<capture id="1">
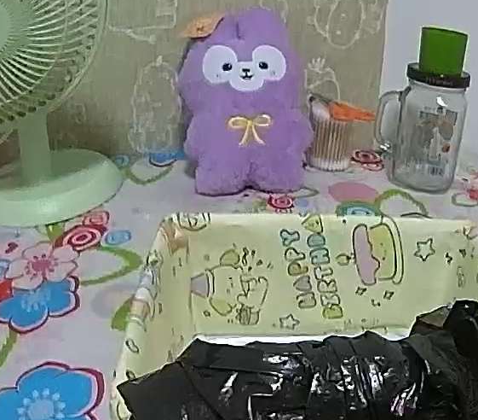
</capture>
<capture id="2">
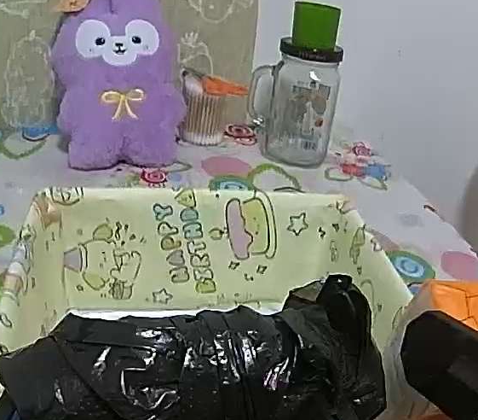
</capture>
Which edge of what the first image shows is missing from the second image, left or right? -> Left
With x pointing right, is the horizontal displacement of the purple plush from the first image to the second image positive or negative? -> Negative
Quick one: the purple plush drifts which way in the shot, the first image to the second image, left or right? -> Left
